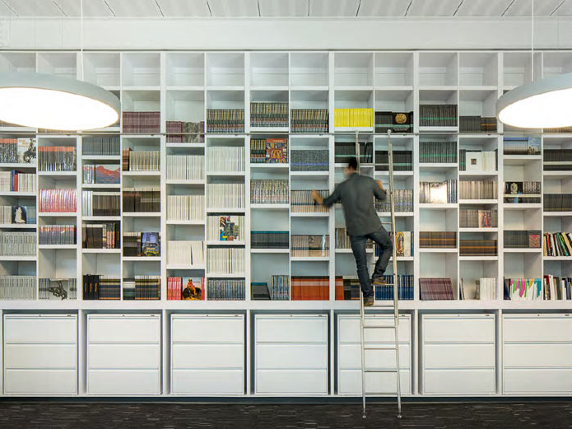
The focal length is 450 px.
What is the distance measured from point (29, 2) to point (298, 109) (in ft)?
9.38

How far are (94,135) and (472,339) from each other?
4427mm

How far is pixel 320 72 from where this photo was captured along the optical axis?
5184 mm

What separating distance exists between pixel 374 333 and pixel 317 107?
101 inches

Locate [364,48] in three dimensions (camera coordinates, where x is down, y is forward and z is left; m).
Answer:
(-1.76, 4.77, -0.83)

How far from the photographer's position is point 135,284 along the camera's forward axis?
15.5ft

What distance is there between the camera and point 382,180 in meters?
4.91

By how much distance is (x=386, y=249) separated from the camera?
435cm

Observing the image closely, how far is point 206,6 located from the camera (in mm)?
4506

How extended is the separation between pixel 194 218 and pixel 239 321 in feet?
3.87

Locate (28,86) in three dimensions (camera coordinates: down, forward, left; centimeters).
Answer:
(-76, 267, 153)

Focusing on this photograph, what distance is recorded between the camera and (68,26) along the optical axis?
188 inches

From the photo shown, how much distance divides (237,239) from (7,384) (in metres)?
2.79

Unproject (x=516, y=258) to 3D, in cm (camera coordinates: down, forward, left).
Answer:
(51, 513, -262)

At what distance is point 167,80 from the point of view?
4865mm

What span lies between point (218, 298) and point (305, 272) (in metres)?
1.05

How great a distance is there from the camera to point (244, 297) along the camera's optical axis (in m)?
4.71

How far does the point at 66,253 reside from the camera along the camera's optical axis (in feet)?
16.8
